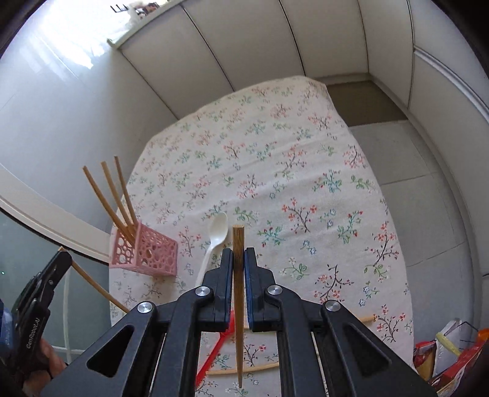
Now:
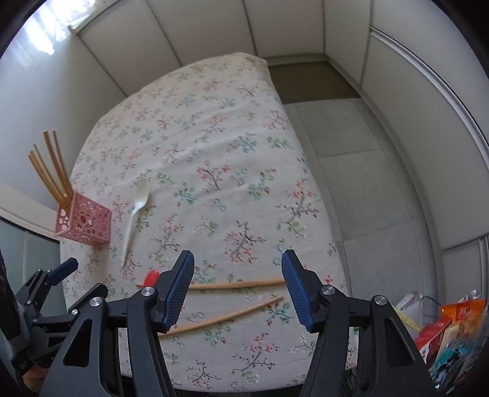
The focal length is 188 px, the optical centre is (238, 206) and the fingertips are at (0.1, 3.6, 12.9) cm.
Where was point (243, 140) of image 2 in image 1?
[328, 178]
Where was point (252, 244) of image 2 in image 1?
[341, 286]
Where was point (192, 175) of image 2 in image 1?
[276, 213]
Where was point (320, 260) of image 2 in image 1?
[397, 299]
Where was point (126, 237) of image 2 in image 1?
[200, 275]
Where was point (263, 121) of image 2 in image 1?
[344, 157]
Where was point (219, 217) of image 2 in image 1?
[309, 260]
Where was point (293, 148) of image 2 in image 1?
[375, 188]
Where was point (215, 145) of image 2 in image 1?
[299, 181]
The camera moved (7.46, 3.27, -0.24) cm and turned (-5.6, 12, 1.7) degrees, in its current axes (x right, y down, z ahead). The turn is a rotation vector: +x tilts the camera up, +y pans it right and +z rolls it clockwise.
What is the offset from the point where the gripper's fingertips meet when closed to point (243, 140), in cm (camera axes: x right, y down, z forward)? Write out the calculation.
Match in image 1: (328, 178)
Lens distortion: too large to triangulate
Depth by eye ≈ 29.8 cm
Right of the camera ≈ 0.8 cm
Down from the camera ≈ -10.9 cm
Offset = (right, down, depth) - fingertips = (0.8, -10.9, 29.8) - (0.1, 3.6, 12.9) = (0.7, -14.5, 16.9) cm
Is that point where the fingertips would close? no
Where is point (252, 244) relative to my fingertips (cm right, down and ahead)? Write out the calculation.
Match in image 1: (341, 286)
Lens distortion: too large to triangulate
Depth by eye ≈ 24.2 cm
Right of the camera = (x - centre x) * depth / focal length = (252 - 238) * 24.2 / 188 = 1.8 cm
Down from the camera = (y - centre y) * depth / focal length = (244 - 206) * 24.2 / 188 = 4.9 cm
Offset = (right, down, depth) - fingertips = (1.8, 4.9, 24.2) - (0.1, 3.6, 12.9) = (1.7, 1.3, 11.3) cm
Is that point where the fingertips would close? no
